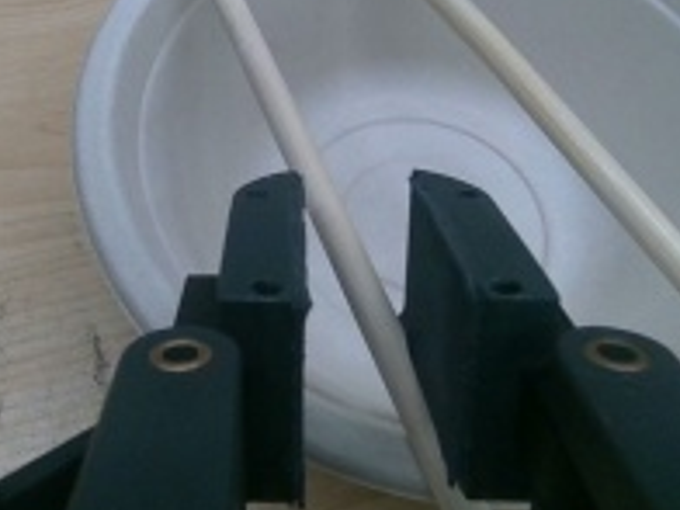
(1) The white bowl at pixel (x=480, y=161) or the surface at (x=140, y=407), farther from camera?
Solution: white bowl at pixel (x=480, y=161)
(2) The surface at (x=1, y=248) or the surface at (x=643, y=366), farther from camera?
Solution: surface at (x=1, y=248)
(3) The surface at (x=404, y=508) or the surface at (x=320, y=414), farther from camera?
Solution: surface at (x=404, y=508)
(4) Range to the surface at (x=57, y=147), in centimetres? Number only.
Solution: 17.1
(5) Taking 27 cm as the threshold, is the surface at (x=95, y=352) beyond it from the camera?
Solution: No.
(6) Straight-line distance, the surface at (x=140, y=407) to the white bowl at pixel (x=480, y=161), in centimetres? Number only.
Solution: 12.8
